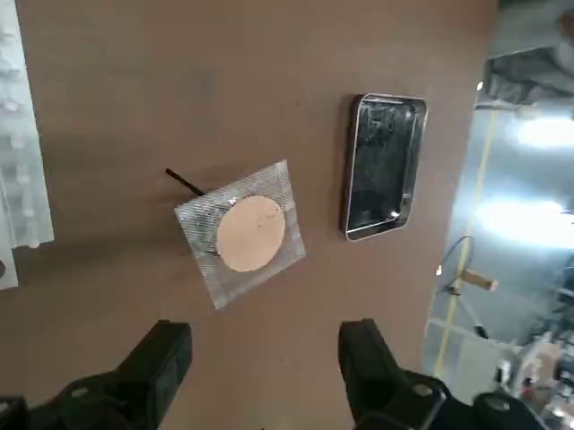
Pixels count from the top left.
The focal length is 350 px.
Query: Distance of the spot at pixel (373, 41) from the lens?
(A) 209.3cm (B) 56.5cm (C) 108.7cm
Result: (B)
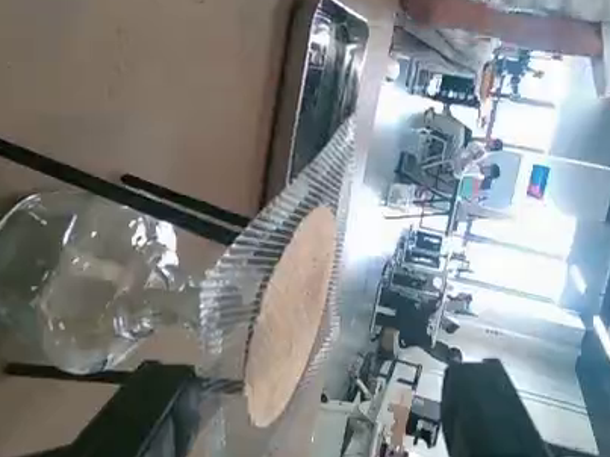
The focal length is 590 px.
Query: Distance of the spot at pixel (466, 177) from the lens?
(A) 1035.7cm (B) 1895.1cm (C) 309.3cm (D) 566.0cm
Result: (D)
